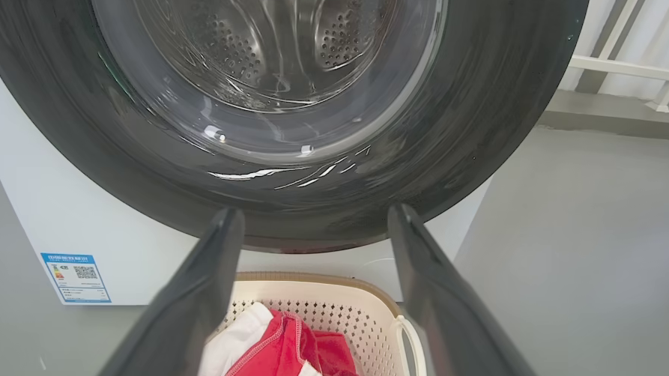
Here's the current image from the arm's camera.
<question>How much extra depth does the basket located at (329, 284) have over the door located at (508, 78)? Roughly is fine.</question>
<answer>About 158 mm.</answer>
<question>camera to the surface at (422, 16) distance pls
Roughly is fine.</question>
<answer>About 350 mm.</answer>
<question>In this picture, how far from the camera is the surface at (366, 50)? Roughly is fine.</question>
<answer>About 380 mm.</answer>
